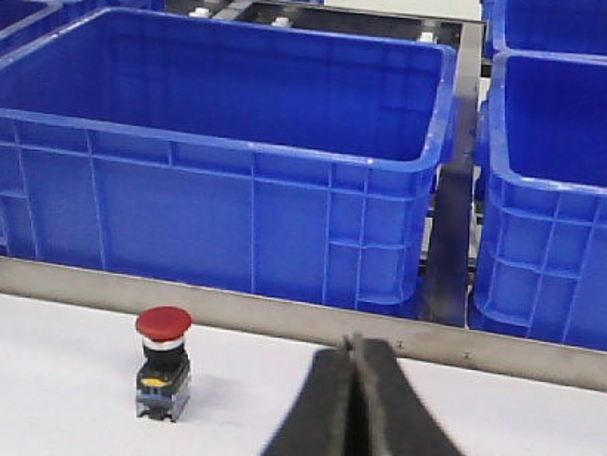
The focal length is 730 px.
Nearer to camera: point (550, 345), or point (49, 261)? Point (550, 345)
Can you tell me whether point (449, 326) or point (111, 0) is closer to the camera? Point (449, 326)
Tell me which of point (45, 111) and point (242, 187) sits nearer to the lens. Point (242, 187)
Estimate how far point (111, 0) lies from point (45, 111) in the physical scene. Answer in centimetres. 28.2 cm
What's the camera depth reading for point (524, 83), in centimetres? 78.6 cm
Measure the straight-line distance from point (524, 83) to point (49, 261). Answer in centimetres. 52.0 cm
